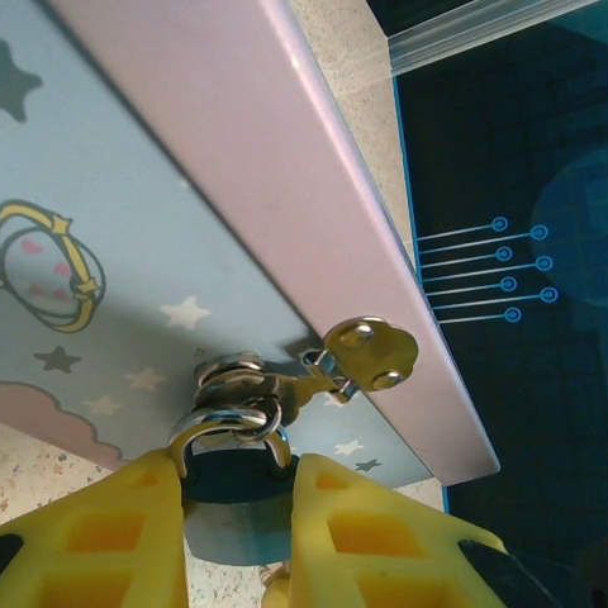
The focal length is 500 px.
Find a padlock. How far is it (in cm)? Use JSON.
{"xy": [238, 490], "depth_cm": 8.2}
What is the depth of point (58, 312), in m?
0.083
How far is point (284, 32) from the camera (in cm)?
5.2
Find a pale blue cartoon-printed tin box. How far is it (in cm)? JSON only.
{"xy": [17, 233], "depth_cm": 7.0}
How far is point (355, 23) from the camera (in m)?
0.505
